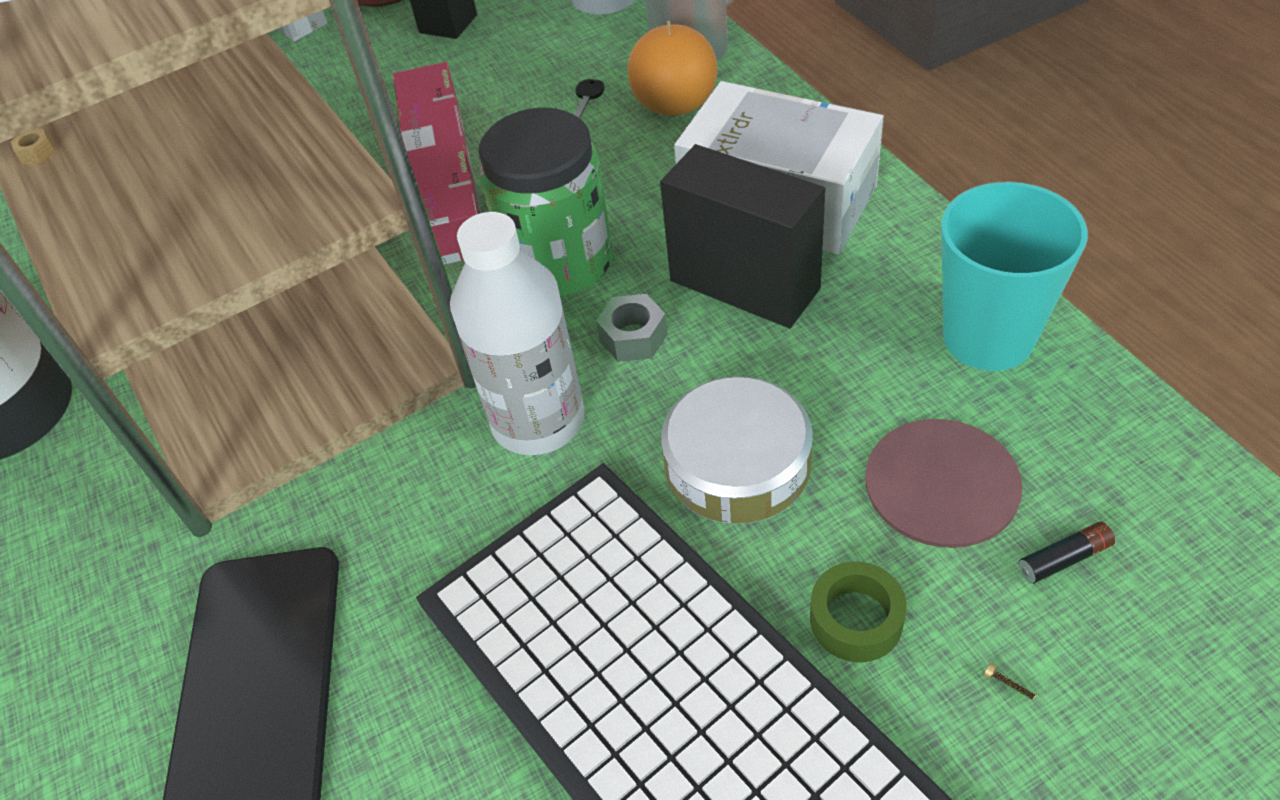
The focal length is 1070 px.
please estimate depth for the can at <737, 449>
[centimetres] 59.2cm
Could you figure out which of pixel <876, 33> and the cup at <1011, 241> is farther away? Pixel <876, 33>
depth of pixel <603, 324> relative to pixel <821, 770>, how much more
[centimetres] 18.7cm
